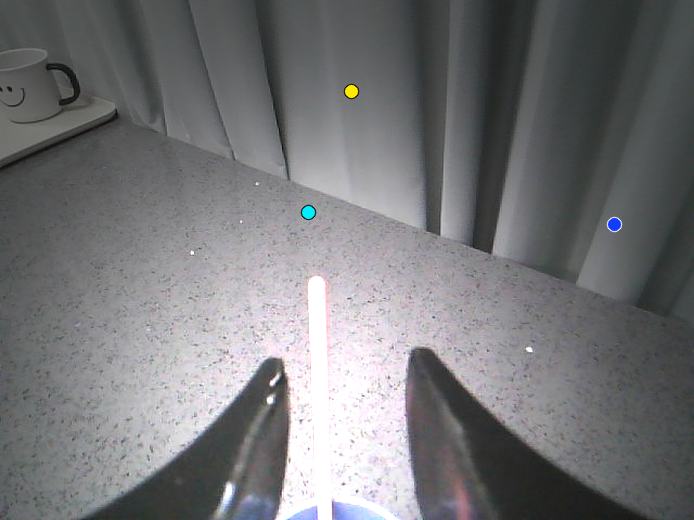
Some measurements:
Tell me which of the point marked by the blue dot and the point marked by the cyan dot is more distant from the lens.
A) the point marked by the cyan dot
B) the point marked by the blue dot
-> A
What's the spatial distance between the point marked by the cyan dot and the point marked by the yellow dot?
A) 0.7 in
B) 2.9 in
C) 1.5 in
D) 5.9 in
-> D
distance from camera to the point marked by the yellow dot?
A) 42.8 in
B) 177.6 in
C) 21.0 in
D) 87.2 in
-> C
